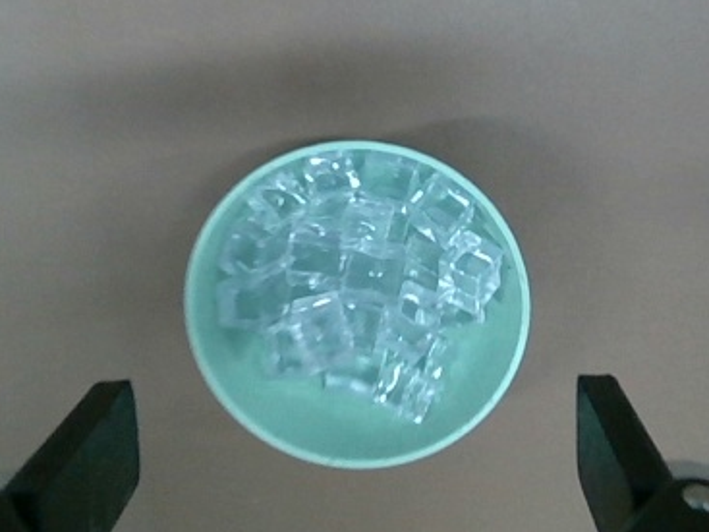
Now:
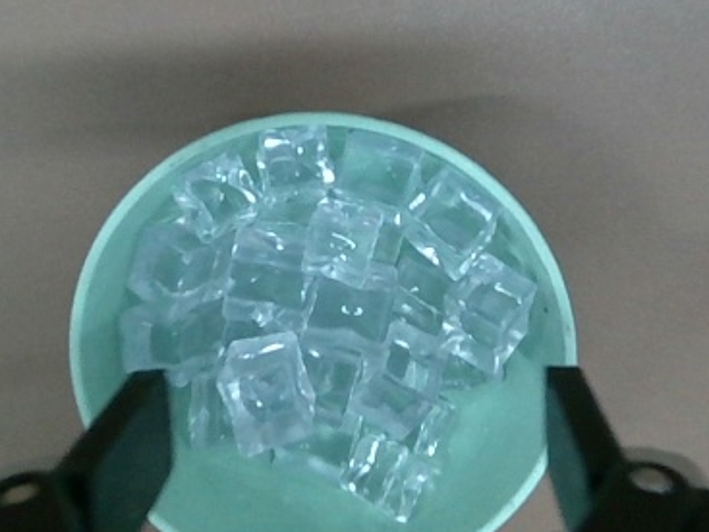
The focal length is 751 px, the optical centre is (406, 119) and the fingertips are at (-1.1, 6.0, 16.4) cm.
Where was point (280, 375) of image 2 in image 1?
[328, 321]
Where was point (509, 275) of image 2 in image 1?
[484, 245]
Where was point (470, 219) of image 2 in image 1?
[454, 207]
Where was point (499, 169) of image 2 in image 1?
[474, 171]
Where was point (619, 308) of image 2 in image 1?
[570, 266]
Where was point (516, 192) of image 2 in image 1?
[490, 187]
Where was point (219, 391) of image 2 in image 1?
[285, 336]
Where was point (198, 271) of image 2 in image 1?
[268, 253]
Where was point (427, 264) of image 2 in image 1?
[427, 240]
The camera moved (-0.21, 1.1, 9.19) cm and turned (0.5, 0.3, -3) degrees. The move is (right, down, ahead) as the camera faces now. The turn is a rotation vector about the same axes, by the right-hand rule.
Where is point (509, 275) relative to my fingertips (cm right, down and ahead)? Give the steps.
In image 1: (484, 245)
Lens distortion: small
Without the rotation = (484, 245) rotated by (-0.5, -0.3, 3) degrees = (473, 255)
Shift in x = 473 − 509 = -36 px
Pixels from centre = 473 − 406 = 67 px
Depth = (focal length × move right − pixels from centre × move ahead) / shift = (751 × (-0.21) − 67 × 9.19) / (-36) = (-157.71 − 615.73) / (-36) = -773.44 / (-36) = 21.5 cm
Right of the camera = (x − centre x) × depth / focal length = (509 − 406) × 21.5 / 751 = 2.9 cm
Down from the camera = (y − centre y) × depth / focal length = (275 − 119) × 21.5 / 751 = 4.5 cm
From the fingertips = (right, down, depth) − fingertips = (2.9, 4.5, 21.5) − (-1.1, 6.0, 16.4) = (4.0, -1.5, 5.1) cm
Would the fingertips close on that exact spot? no
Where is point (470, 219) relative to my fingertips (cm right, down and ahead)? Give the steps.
In image 1: (454, 207)
Lens distortion: small
Without the rotation = (454, 207) rotated by (-0.5, -0.3, 3) degrees = (445, 216)
Shift in x = 445 − 470 = -25 px
Pixels from centre = 445 − 406 = 39 px
Depth = (focal length × move right − pixels from centre × move ahead) / shift = (751 × (-0.21) − 39 × 9.19) / (-25) = (-157.71 − 358.41) / (-25) = -516.12 / (-25) = 20.6 cm
Right of the camera = (x − centre x) × depth / focal length = (470 − 406) × 20.6 / 751 = 1.8 cm
Down from the camera = (y − centre y) × depth / focal length = (219 − 119) × 20.6 / 751 = 2.7 cm
From the fingertips = (right, down, depth) − fingertips = (1.8, 2.7, 20.6) − (-1.1, 6.0, 16.4) = (2.9, -3.3, 4.2) cm
Would the fingertips close on that exact spot? no
